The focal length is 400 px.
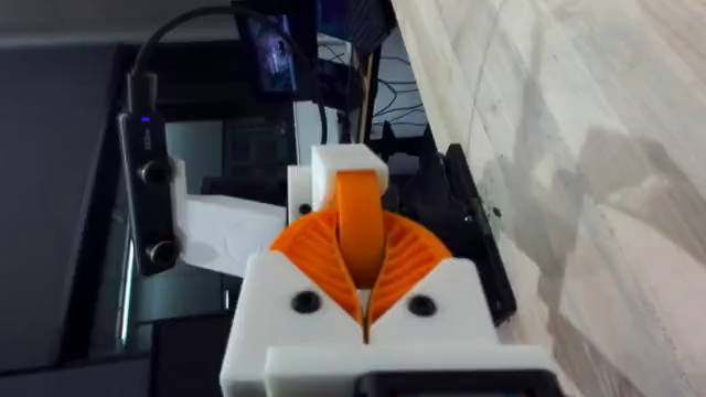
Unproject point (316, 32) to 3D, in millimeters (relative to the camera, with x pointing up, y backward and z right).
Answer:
(804, -2019, -209)

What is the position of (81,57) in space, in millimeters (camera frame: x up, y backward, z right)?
(856, -2548, -1750)

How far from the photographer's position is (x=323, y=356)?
0.358 feet

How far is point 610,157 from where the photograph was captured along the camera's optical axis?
9.55 inches

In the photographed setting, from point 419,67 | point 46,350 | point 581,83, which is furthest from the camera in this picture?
point 46,350

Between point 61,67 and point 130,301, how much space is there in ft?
5.256

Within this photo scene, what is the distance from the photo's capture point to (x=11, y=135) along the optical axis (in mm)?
2214

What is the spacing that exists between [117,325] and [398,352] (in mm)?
2192

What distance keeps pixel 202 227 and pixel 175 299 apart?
187.7cm

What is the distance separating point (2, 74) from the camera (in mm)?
2418

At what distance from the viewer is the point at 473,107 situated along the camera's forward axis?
0.431m

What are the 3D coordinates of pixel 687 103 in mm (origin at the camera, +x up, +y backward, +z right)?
(43, -191, 156)

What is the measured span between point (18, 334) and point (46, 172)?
831mm

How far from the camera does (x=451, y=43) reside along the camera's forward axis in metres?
0.474

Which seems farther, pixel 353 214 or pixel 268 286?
pixel 353 214

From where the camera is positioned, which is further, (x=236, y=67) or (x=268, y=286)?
(x=236, y=67)

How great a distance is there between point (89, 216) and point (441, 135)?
2135 mm

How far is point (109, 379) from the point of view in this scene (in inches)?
40.79

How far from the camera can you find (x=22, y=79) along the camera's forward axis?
2414 mm

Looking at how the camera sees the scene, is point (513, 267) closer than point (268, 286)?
No

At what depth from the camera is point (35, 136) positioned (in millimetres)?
2221

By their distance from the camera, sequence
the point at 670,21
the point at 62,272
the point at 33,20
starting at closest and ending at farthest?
the point at 670,21 → the point at 62,272 → the point at 33,20

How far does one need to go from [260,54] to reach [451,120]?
6.039ft
